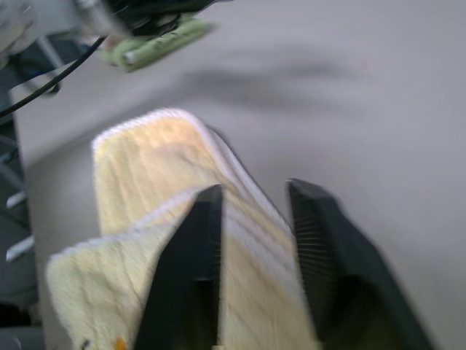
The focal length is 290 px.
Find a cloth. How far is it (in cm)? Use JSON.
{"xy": [136, 52], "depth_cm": 44.8}
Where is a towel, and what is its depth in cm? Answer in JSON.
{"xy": [156, 160], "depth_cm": 24.6}
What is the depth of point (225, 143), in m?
0.25
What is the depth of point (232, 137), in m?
0.26
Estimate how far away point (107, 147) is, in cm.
26.2
